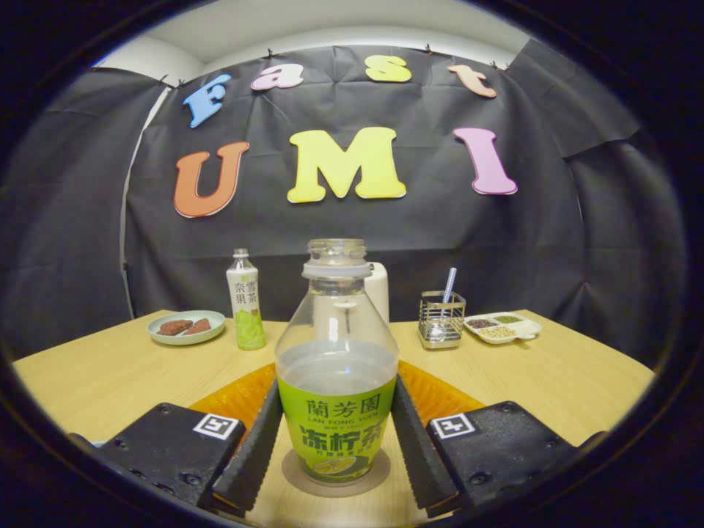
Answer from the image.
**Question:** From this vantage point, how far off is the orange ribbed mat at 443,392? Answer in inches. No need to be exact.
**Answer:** About 4 inches.

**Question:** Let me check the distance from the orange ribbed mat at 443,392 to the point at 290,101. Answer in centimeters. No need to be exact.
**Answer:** approx 93 centimeters

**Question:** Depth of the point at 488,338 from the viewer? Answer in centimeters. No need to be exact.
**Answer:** Somewhere near 36 centimeters.

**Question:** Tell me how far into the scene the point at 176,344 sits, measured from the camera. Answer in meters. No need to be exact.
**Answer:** 0.35 meters or so.

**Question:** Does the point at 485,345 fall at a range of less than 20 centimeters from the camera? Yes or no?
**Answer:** no

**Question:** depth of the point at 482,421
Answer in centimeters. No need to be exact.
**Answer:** Maybe 6 centimeters.

